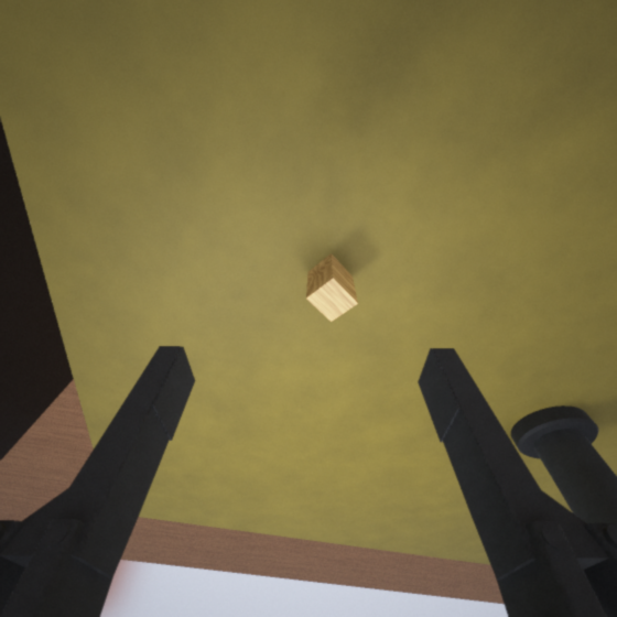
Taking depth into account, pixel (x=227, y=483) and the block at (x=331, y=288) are 447 millimetres apart.
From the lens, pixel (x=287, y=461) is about 446 millimetres away.
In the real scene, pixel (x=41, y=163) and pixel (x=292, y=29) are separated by 199 millimetres, point to point.
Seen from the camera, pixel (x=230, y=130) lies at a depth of 196 millimetres.
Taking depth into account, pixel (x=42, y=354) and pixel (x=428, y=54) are 864 millimetres apart.
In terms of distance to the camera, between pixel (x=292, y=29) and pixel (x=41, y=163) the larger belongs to pixel (x=41, y=163).
